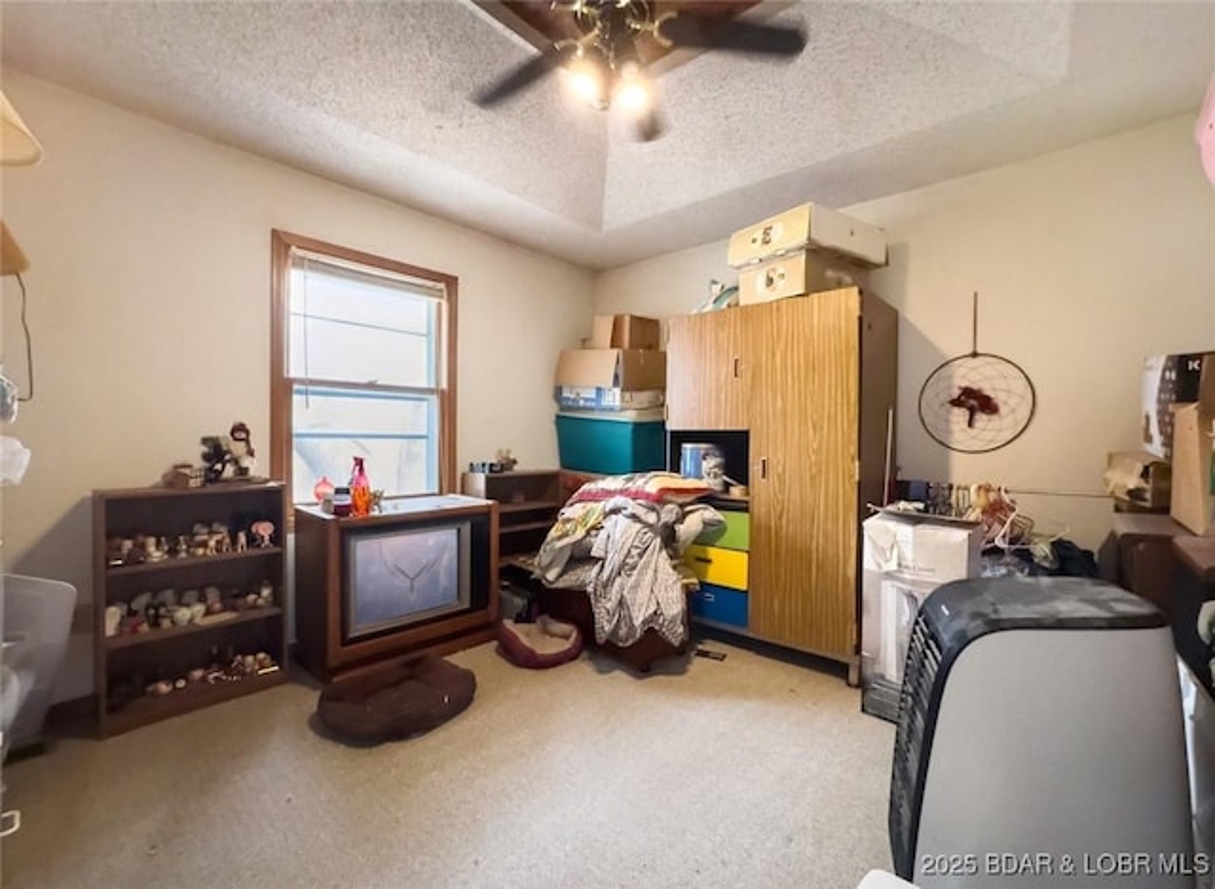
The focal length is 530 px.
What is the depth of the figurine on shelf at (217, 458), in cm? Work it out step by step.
Endpoints: (212, 435), (219, 481)
Real span ≈ 20.6 cm
Span in the image = √((219 − 212)² + (481 − 435)²) = 47 px
Depth = focal length × real span / span in the image = 530 × 20.6 / 47 = 232.3 cm
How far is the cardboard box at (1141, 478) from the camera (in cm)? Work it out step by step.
Endpoints: (1103, 481), (1170, 481)
Real span ≈ 25.2 cm
Span in the image = 1170 − 1103 = 67 px
Depth = focal length × real span / span in the image = 530 × 25.2 / 67 = 199.3 cm
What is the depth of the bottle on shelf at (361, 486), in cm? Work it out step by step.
Endpoints: (358, 455), (362, 516)
Real span ≈ 29.4 cm
Span in the image = √((362 − 358)² + (516 − 455)²) = 61 px
Depth = focal length × real span / span in the image = 530 × 29.4 / 61 = 255.4 cm
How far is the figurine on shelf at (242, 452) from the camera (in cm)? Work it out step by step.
Endpoints: (237, 421), (249, 477)
Real span ≈ 26.3 cm
Span in the image = √((249 − 237)² + (477 − 421)²) = 57 px
Depth = focal length × real span / span in the image = 530 × 26.3 / 57 = 244.5 cm
